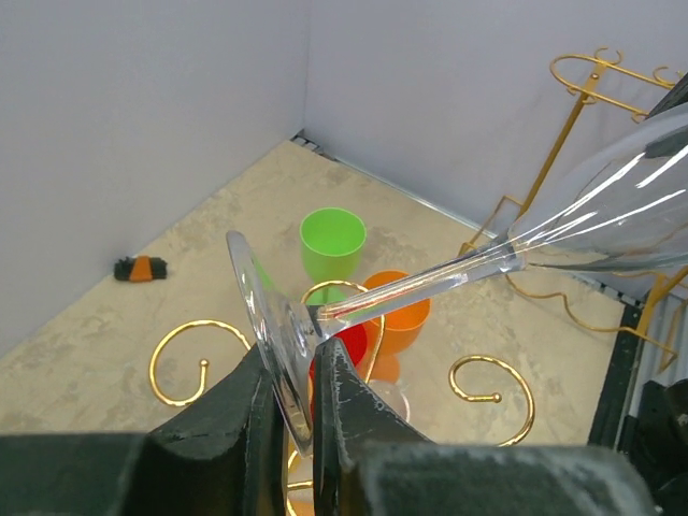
The surface at <387, 241> has a depth from the camera of 31.9 inches.
Of the surface at <280, 228> and the surface at <466, 388>, the one with the larger depth is the surface at <280, 228>.
From where the picture was taken, the surface at <91, 81> is about 20.8 inches away.
The distance from the surface at <91, 81> to the surface at <387, 241> is 19.6 inches.
The surface at <671, 356> lies at roughly 27.7 inches from the camera.
